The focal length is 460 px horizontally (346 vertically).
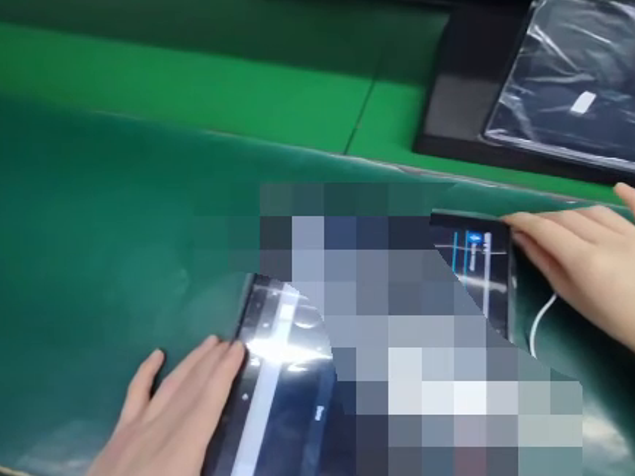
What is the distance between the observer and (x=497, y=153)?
374mm

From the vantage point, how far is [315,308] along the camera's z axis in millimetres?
295

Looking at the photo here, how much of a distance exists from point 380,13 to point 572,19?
0.603 feet

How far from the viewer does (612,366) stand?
12.40 inches

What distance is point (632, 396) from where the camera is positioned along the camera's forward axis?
31.0cm

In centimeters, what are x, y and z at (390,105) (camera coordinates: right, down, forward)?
(6.5, -16.0, 42.1)

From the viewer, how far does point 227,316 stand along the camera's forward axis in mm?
315

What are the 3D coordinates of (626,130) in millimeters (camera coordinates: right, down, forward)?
(234, -109, 368)

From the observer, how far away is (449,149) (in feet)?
1.254

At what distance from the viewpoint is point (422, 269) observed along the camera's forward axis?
12.23 inches

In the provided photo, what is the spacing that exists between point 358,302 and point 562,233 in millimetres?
133

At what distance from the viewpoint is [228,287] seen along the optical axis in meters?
0.324

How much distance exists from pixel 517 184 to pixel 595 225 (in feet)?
0.311

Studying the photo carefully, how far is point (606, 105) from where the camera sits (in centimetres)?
38.2

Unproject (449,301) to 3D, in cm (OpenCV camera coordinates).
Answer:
(8.2, 5.2, 30.0)
